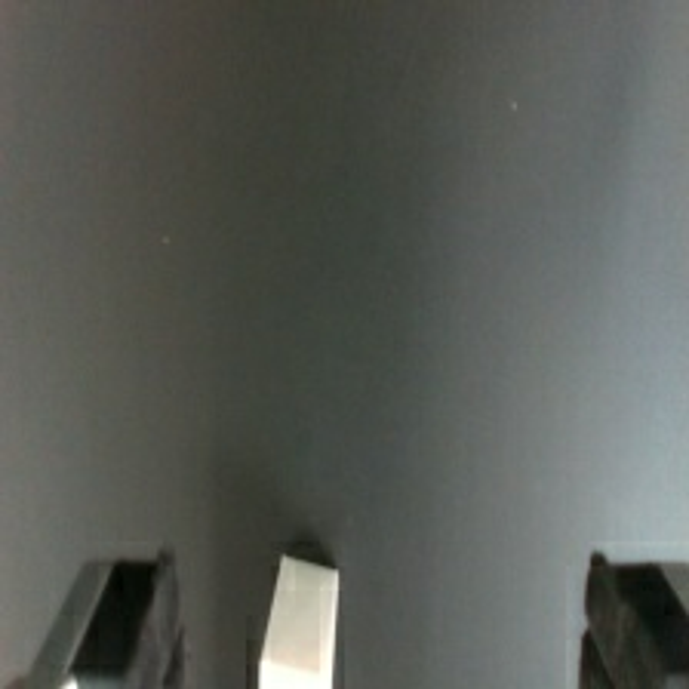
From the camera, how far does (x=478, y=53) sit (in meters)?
0.134

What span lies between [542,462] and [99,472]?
153 millimetres

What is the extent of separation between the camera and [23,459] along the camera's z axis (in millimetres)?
177

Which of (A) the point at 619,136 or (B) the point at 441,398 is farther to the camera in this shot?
(B) the point at 441,398

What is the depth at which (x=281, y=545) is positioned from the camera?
0.174 metres

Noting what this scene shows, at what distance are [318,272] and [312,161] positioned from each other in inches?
0.76

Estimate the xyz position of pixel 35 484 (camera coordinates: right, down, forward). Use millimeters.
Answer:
(-115, 30, 179)

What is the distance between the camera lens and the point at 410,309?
15.2 cm

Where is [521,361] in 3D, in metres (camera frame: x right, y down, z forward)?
(0.054, 0.004, 0.152)

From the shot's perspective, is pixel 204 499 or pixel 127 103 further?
pixel 204 499

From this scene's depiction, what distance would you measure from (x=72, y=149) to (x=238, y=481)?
8.0cm

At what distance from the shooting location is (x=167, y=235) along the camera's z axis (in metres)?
0.155

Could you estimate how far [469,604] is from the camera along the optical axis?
17.2 centimetres

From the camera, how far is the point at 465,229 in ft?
0.475

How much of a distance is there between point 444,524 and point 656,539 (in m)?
0.068

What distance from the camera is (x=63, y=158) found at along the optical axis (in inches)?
6.01

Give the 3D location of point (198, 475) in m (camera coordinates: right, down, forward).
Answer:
(-0.053, 0.027, 0.172)

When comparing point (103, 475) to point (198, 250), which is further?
point (103, 475)

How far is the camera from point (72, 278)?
16.1 centimetres

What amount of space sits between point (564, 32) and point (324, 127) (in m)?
0.067

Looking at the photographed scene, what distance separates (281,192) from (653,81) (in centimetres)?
10.5
